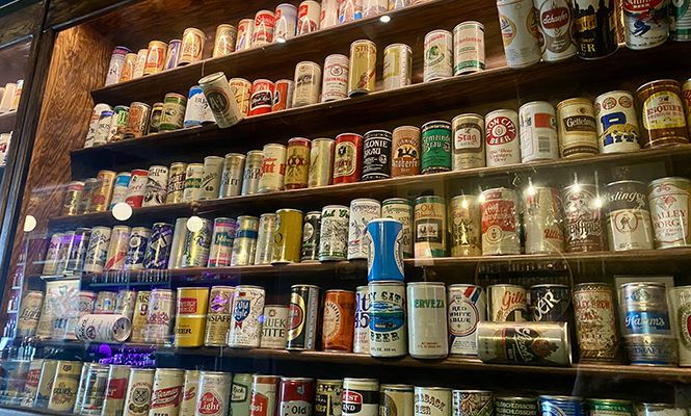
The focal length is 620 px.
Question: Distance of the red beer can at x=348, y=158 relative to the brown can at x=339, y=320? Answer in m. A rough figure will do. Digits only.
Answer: 0.34

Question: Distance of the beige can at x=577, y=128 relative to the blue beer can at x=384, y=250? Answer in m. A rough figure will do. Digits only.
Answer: 0.41

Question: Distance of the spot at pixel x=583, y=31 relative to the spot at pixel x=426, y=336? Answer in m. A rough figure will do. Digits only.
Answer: 0.60

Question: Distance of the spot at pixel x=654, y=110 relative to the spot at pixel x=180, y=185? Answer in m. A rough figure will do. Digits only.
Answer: 1.04

